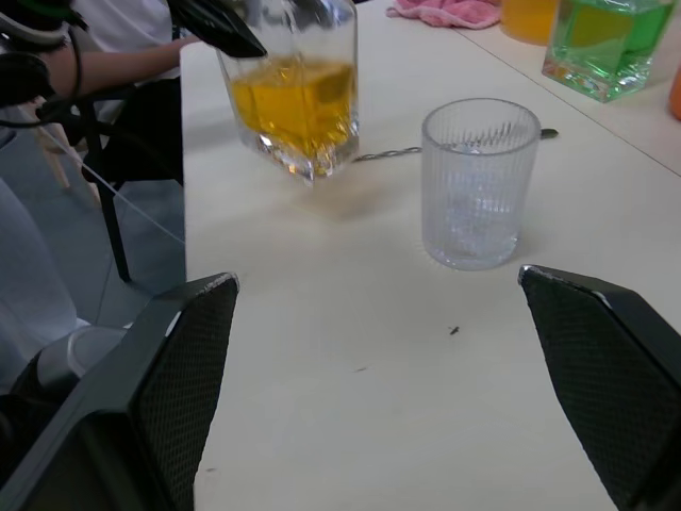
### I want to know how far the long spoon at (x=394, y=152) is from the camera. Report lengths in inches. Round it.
16 inches from the camera.

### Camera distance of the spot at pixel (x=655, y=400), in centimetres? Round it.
6 centimetres or so.

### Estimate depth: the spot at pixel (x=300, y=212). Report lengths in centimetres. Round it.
Its depth is about 36 centimetres.

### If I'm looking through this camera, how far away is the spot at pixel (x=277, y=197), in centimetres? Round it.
Around 37 centimetres.

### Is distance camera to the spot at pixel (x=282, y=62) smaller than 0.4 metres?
yep

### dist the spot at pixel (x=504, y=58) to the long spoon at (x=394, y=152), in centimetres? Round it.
Straight line: 24 centimetres.

